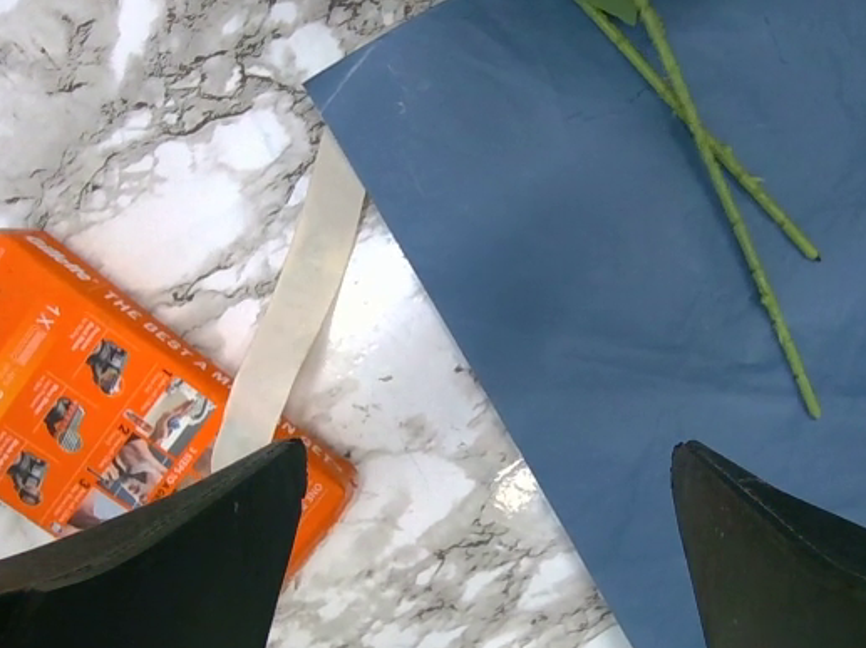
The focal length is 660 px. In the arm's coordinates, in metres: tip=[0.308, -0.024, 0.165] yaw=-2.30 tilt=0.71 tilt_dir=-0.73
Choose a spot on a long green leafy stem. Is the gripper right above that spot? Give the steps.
Long green leafy stem: pixel (674, 92)
Spot straight below the gripper: (502, 361)
Gap right in the picture ≈ 0.073 m
Gap up in the picture ≈ 0.112 m
Picture right, in the arm's axes = (cos(yaw), sin(yaw)) = (cos(-2.30), sin(-2.30)) = (-0.666, -0.746)
Picture up, in the arm's axes = (-sin(yaw), cos(yaw)) = (0.746, -0.666)
Move = gap right * picture right + gap up * picture up = 0.073 * (-0.666, -0.746) + 0.112 * (0.746, -0.666) = (0.035, -0.129) m
Goal = tip + move = (0.308, -0.024) + (0.035, -0.129) = (0.343, -0.153) m
Length of the move = sqrt(0.035^2 + (-0.129)^2) = 0.134 m
Lined up (within 0.02 m)? 0.134 >= 0.02, so no
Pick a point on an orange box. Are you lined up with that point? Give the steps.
Orange box: pixel (97, 411)
Spot straight below the gripper: (502, 361)
Gap right in the picture ≈ -0.170 m
Gap up in the picture ≈ -0.017 m
Picture right, in the arm's axes = (cos(yaw), sin(yaw)) = (cos(-2.30), sin(-2.30)) = (-0.666, -0.746)
Picture up, in the arm's axes = (-sin(yaw), cos(yaw)) = (0.746, -0.666)
Move = gap right * picture right + gap up * picture up = -0.170 * (-0.666, -0.746) + (-0.017) * (0.746, -0.666) = (0.101, 0.138) m
Goal = tip + move = (0.308, -0.024) + (0.101, 0.138) = (0.409, 0.114) m
Length of the move = sqrt(0.101^2 + 0.138^2) = 0.171 m
Lined up (within 0.02 m)? 0.171 >= 0.02, so no
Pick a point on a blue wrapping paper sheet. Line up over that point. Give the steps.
Blue wrapping paper sheet: pixel (540, 190)
Spot straight below the gripper: (502, 361)
Gap right in the picture ≈ 0.018 m
Gap up in the picture ≈ 0.073 m
Picture right, in the arm's axes = (cos(yaw), sin(yaw)) = (cos(-2.30), sin(-2.30)) = (-0.666, -0.746)
Picture up, in the arm's axes = (-sin(yaw), cos(yaw)) = (0.746, -0.666)
Move = gap right * picture right + gap up * picture up = 0.018 * (-0.666, -0.746) + 0.073 * (0.746, -0.666) = (0.042, -0.062) m
Goal = tip + move = (0.308, -0.024) + (0.042, -0.062) = (0.350, -0.086) m
Length of the move = sqrt(0.042^2 + (-0.062)^2) = 0.075 m
Lined up already (within 0.02 m)? 0.075 >= 0.02, so no
